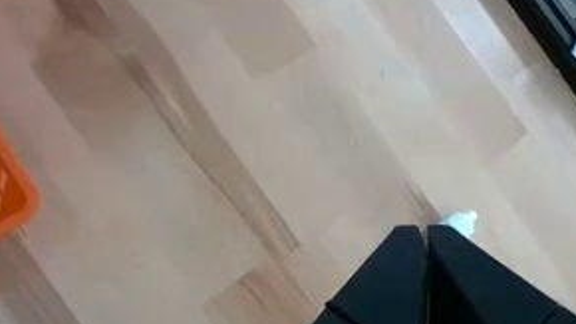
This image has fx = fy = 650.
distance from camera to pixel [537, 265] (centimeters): 36.0
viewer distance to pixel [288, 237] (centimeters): 32.5
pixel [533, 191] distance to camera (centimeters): 37.4
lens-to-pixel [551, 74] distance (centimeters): 40.4
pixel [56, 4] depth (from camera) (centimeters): 32.7
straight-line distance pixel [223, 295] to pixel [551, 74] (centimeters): 25.3
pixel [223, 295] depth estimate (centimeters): 30.8
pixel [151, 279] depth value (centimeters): 30.1
